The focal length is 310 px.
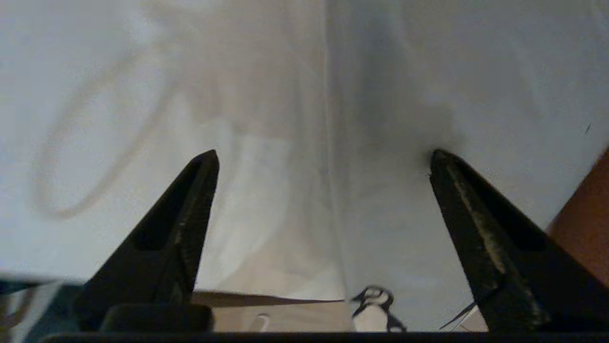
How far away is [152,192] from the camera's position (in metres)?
0.210
